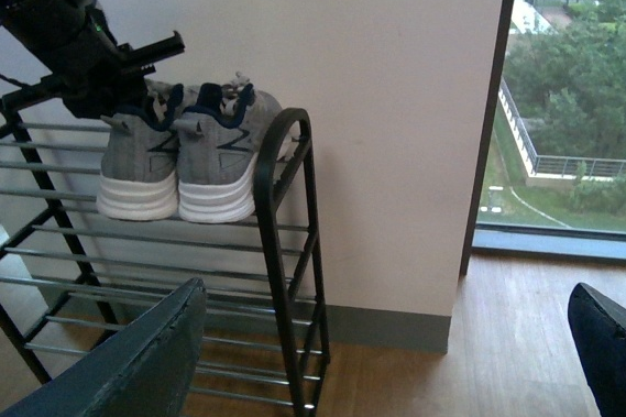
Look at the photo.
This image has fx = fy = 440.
lateral offset of the white sole at pixel column 123, row 200 from the gripper fingers?
Options: left: 23.7 cm | right: 23.7 cm
left: 23.7 cm
how far is the white sole at pixel column 123, row 200 in front of gripper along the direction its pointing
Options: 14.3 cm | 29.8 cm | 6.9 cm
29.8 cm
